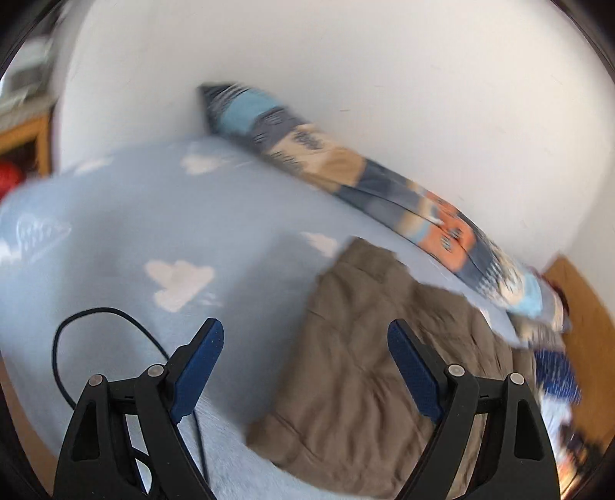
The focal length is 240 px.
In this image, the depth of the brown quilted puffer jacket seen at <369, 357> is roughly 20.7 cm.
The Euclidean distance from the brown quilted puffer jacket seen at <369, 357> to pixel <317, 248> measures 29.3 cm.
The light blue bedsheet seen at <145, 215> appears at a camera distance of 32.9 cm.
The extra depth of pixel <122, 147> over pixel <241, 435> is 26.9 cm.
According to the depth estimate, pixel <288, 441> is 13.6 cm from the camera.
